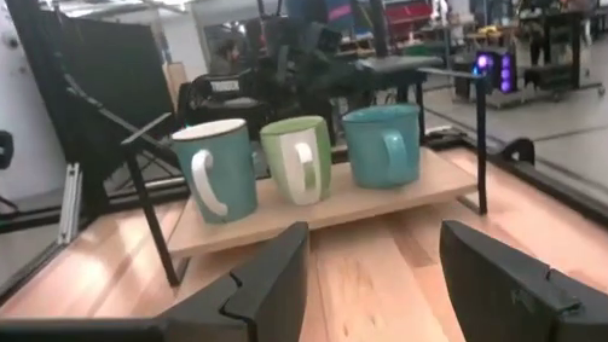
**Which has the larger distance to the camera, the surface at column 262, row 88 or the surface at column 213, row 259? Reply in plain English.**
The surface at column 262, row 88.

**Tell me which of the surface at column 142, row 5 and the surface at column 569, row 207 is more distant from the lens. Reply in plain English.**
The surface at column 142, row 5 lies farther out.

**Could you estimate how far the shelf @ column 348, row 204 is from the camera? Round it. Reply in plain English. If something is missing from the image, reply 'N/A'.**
Approximately 20 in.

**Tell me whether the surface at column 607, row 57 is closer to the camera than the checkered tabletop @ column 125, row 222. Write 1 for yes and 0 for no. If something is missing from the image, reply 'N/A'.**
N/A

